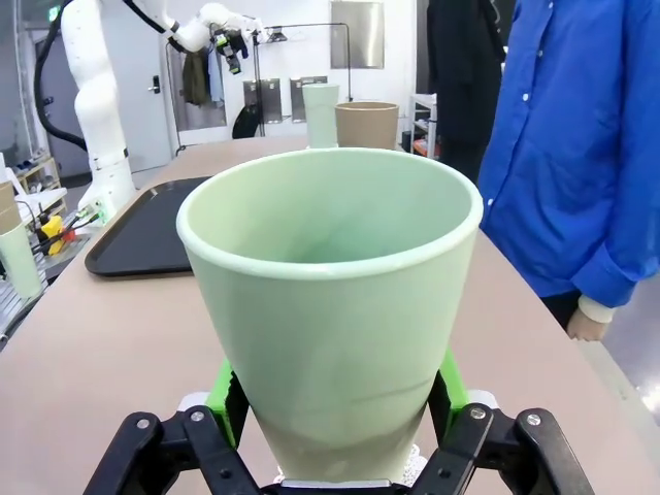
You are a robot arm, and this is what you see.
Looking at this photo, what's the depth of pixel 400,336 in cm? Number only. 7.7
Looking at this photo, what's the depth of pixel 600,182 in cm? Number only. 46.1
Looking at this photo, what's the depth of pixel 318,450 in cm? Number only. 10.4
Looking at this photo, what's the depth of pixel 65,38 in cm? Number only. 64.0
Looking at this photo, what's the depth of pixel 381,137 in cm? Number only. 45.4
